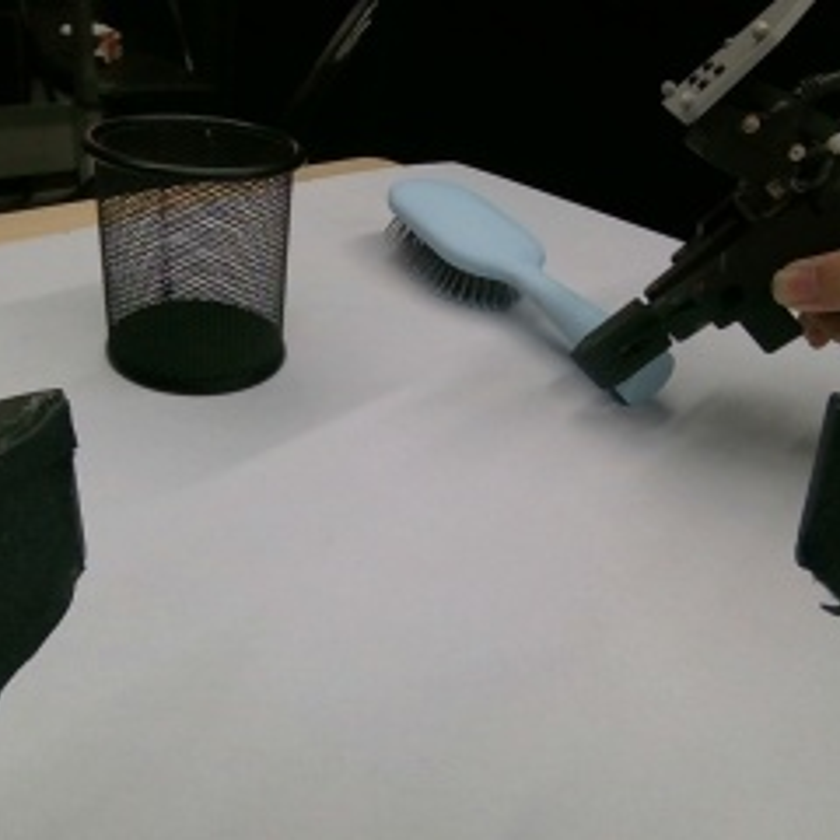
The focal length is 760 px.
1. Quick check: the cup wider than 100 millimetres? Reply YES or NO.
NO
2. How long is the cup, measured along its longest visible side?
about 125 millimetres
3. Could you estimate how far the cup is from the camera?
about 294 millimetres
4. Calculate the distance from the brush at pixel 467,246 to the cup at pixel 194,229.
about 187 millimetres
